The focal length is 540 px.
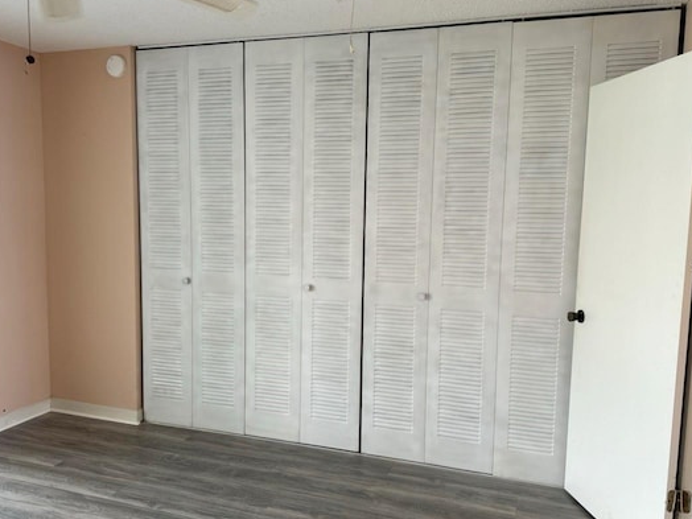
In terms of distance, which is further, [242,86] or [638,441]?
[242,86]

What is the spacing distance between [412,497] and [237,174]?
2.09 metres

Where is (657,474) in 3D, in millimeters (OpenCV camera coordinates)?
(1251, 868, 2216)

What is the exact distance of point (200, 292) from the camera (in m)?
3.48

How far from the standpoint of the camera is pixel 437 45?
2944 mm

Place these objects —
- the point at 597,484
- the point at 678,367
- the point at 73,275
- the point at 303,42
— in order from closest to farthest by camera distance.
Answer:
the point at 678,367, the point at 597,484, the point at 303,42, the point at 73,275

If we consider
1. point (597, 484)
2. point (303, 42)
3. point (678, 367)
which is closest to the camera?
point (678, 367)

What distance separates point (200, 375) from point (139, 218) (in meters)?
1.12

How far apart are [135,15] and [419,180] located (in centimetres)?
174

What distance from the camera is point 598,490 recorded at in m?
2.59

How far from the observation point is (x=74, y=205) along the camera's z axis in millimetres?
3667

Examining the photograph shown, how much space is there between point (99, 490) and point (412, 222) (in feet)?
7.21

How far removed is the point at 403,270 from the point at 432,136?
75 centimetres

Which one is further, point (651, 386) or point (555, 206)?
point (555, 206)

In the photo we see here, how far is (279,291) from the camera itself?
10.9 feet

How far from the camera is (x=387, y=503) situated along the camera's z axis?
2.73 meters

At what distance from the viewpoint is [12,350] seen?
3.53m

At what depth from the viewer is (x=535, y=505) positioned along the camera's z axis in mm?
2749

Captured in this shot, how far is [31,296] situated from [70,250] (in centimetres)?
41

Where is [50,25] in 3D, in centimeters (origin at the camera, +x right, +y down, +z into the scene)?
(-165, -131, 299)

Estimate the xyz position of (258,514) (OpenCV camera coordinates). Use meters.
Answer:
(-0.43, 1.24, 2.60)

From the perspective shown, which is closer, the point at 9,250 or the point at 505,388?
the point at 505,388

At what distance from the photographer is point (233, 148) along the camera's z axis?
3.33m
